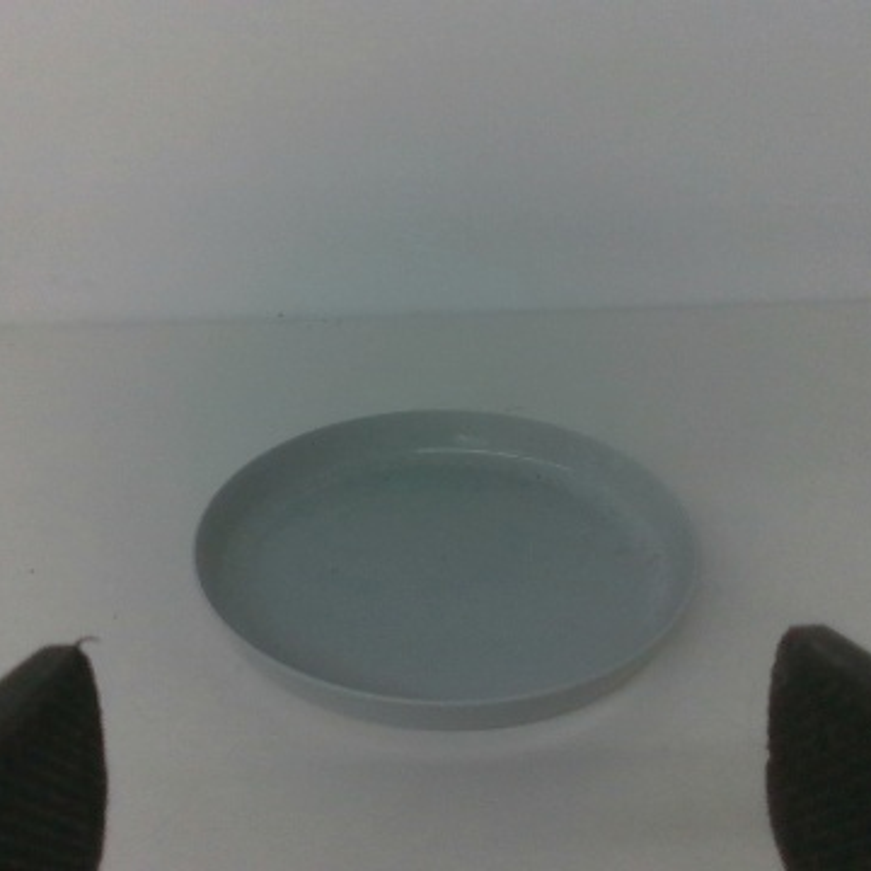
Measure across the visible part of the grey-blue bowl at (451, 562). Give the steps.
Real size ≈ 18.1 cm
Edge pixels: (197, 569), (693, 569)
Size in the image = 693 - 197 = 496 px
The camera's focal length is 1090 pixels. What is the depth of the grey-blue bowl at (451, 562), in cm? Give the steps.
Distance from the camera = focal length * real size / size in the image = 1090 * 18.1 / 496 = 39.8 cm
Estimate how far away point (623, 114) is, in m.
0.583
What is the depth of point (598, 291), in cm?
63.4
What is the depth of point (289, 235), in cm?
60.4
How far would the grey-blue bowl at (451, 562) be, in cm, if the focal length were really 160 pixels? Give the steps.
Distance from the camera = focal length * real size / size in the image = 160 * 18.1 / 496 = 5.8 cm
